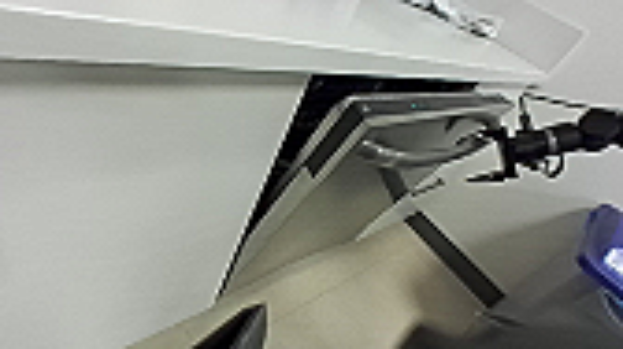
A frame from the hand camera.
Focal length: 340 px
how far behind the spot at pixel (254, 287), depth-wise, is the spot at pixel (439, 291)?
32.4 cm
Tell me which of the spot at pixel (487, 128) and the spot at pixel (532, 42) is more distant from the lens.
the spot at pixel (532, 42)
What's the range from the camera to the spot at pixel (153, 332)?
86.1 cm
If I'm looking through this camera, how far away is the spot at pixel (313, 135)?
55.7 cm
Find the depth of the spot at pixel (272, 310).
111.9 cm
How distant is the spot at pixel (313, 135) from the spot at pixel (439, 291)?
122.1 cm
